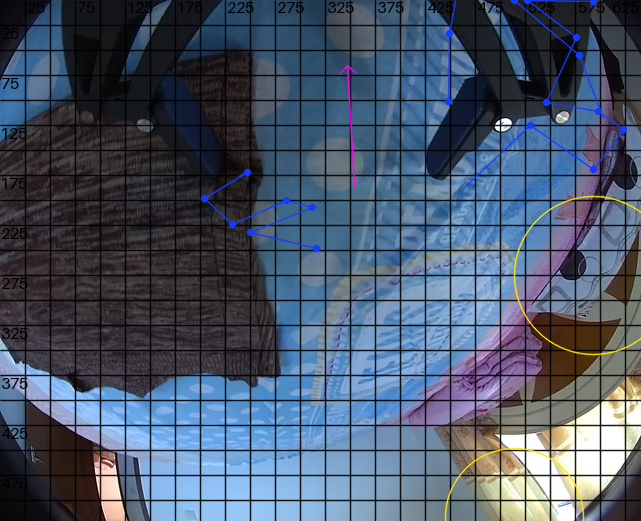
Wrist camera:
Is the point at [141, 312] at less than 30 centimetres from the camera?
yes

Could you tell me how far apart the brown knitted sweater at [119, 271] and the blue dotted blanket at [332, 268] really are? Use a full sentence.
Going straight from the brown knitted sweater at [119, 271] to the blue dotted blanket at [332, 268] covers 14.3 centimetres.

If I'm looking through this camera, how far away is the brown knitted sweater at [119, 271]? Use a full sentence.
The distance from the camera to the brown knitted sweater at [119, 271] is 11.1 centimetres.

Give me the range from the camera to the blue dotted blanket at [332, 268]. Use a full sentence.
The estimated depth of the blue dotted blanket at [332, 268] from the camera is 16.6 centimetres.

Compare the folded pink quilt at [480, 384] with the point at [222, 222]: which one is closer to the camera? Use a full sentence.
Weighing the folded pink quilt at [480, 384] against the point at [222, 222] for camera distance, the nearer is the point at [222, 222].

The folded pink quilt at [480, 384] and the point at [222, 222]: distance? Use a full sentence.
The Euclidean distance from the folded pink quilt at [480, 384] to the point at [222, 222] measures 88.0 centimetres.

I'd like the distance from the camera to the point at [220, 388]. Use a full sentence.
The point at [220, 388] appears at a camera distance of 23.9 centimetres.

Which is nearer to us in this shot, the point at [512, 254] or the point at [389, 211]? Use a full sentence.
Between the point at [389, 211] and the point at [512, 254], the nearer to the camera turns out to be the point at [389, 211].

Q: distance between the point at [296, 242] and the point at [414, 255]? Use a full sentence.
From the point at [296, 242] to the point at [414, 255] it is 9.5 centimetres.

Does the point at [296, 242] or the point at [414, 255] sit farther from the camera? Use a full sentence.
Checking the point at [296, 242] against the point at [414, 255], the farther from the camera turns out to be the point at [414, 255].

